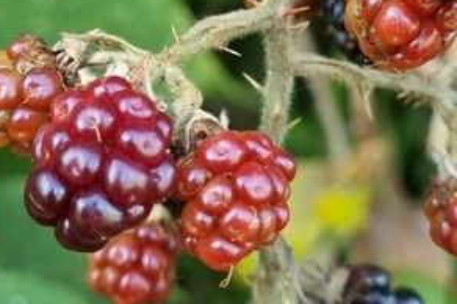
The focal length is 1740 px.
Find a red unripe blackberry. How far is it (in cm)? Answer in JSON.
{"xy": [99, 163], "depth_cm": 18.2}
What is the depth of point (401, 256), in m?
0.356
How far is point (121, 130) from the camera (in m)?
0.184
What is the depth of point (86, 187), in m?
0.183
